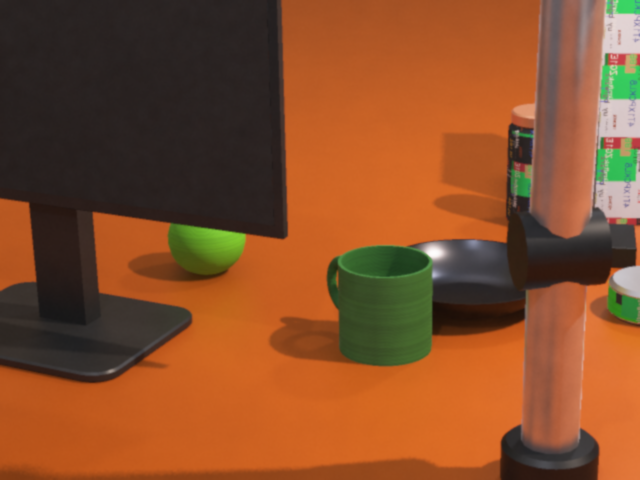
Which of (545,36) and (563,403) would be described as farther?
(563,403)

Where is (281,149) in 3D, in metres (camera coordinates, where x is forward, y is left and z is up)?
(1.139, 0.032, 0.076)

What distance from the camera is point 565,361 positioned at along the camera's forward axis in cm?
97.5

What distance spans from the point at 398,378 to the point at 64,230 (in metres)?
0.347

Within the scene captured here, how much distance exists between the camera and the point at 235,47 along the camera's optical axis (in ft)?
3.698

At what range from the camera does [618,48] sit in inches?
59.66

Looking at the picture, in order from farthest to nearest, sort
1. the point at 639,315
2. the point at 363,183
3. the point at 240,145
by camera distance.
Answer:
the point at 363,183 > the point at 639,315 > the point at 240,145

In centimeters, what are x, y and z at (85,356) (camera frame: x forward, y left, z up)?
(123.9, 21.4, -10.7)

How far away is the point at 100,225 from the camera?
63.77 inches

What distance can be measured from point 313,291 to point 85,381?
29.2 centimetres

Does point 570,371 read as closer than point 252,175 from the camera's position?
Yes

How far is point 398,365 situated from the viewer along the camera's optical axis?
1231 mm

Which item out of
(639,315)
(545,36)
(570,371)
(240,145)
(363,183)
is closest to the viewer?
(545,36)

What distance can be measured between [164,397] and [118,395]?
41 millimetres

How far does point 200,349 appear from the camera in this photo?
4.179ft

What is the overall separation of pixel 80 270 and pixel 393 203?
1.671 feet

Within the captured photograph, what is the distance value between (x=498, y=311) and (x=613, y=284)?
12.3cm

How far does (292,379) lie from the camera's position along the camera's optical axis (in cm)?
120.9

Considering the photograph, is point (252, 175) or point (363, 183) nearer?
point (252, 175)

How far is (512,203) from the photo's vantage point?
1.575 m

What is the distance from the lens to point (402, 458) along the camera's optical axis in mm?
1069

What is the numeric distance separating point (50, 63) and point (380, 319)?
14.75 inches

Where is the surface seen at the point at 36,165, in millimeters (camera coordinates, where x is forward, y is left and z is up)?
(1259, 263, 69)
